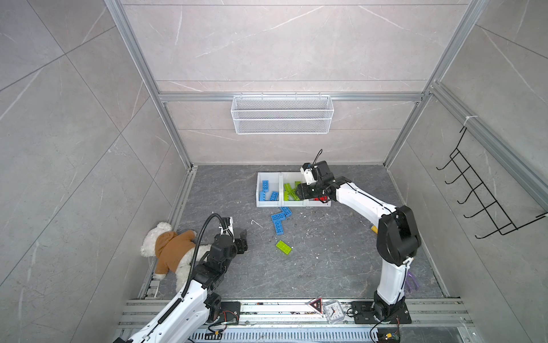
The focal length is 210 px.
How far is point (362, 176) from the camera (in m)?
1.185
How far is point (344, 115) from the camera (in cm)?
103.0
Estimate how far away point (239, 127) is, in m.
0.988
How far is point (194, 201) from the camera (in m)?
1.072
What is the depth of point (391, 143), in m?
1.164
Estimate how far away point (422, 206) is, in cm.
98.7
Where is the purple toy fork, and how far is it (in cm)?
(415, 286), 80.9 cm
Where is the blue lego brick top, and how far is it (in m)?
(287, 211), 1.005 m
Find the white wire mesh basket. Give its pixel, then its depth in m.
(314, 117), 0.900 m
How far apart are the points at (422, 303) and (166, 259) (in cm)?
98.8
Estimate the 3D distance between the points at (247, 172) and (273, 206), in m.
0.285
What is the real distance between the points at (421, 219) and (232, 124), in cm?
99.1
